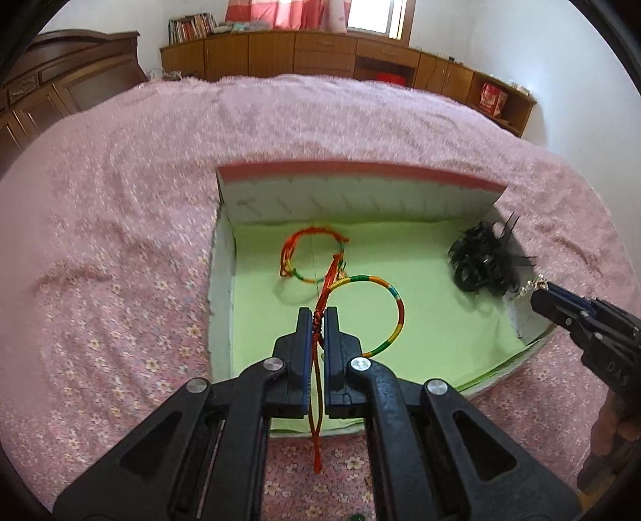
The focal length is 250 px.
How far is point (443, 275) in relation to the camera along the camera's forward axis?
0.216m

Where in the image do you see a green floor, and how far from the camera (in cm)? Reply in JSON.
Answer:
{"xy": [441, 333], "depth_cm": 18.0}

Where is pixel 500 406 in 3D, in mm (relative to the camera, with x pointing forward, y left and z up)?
(134, -155, -127)

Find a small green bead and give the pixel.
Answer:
(355, 517)

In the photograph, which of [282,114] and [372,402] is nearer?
[372,402]

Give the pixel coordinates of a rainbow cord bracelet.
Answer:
(401, 313)

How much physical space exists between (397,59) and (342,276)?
2320 millimetres

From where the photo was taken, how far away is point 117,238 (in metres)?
0.207

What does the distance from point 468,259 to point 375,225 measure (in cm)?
9.7

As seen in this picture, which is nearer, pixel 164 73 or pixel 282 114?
pixel 282 114

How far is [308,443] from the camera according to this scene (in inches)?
4.98

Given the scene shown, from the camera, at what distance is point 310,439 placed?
12.8cm

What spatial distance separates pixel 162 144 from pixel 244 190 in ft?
0.982

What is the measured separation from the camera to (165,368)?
13.9 centimetres

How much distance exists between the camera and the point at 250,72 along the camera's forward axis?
1547 millimetres

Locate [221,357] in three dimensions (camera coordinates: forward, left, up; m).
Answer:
(0.133, 0.058, -0.062)

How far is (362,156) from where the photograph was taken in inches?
13.02

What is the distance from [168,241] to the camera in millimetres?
199

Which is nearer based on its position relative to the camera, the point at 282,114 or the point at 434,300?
the point at 434,300

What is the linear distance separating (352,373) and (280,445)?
104mm
